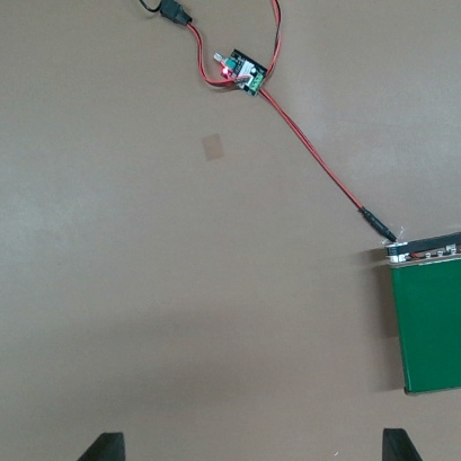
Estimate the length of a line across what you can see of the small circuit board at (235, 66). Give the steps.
True size ≈ 6.7 cm
Edges: (215, 54), (262, 83)
Size in the image = √((262 − 215)² + (83 − 54)²) = 55 px
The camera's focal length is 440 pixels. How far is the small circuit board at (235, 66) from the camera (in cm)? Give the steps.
Depth = focal length × true size ÷ size in the image = 440 × 6.7 ÷ 55 = 53.6 cm
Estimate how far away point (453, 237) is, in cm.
50.6
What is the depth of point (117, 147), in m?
0.548
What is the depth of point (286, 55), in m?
0.529
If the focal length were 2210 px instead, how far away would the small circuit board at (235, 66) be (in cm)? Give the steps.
Depth = focal length × true size ÷ size in the image = 2210 × 6.7 ÷ 55 = 269.2 cm
